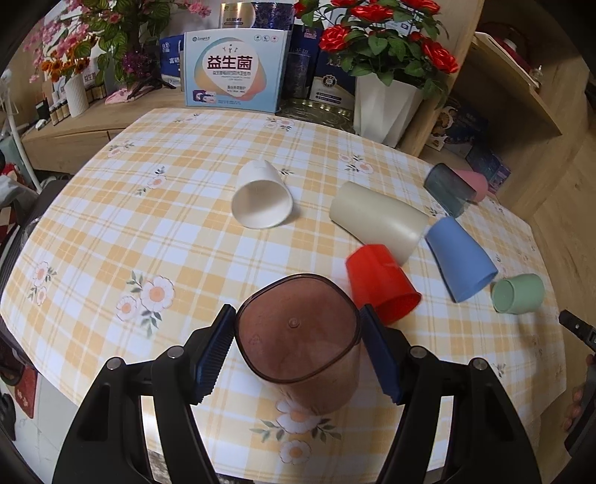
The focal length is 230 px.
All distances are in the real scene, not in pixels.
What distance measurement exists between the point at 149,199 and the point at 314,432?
331mm

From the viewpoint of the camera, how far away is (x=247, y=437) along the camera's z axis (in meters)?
0.137

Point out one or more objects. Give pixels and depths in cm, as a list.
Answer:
- tabletop (112, 231): 22.2 cm
- brown translucent cup (300, 343): 9.7 cm

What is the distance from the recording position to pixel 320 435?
0.147 metres

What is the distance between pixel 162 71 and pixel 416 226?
3.202 feet

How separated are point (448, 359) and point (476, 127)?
0.829 m

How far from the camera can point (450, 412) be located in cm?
16.1

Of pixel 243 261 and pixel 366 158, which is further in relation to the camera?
pixel 366 158

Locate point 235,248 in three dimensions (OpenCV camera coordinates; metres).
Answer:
(-0.065, 0.002, 0.243)

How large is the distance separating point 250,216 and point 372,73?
1.299 ft

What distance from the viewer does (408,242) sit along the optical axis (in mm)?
215

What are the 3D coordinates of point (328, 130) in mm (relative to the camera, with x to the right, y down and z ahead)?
(70, -256, 456)

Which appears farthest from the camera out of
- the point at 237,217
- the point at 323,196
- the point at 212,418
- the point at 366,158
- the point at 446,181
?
the point at 366,158

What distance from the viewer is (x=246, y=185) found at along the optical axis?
220mm

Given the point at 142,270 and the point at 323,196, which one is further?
the point at 323,196

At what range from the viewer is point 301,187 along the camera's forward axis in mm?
321

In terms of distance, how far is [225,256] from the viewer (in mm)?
235

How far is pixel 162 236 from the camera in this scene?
9.17 inches
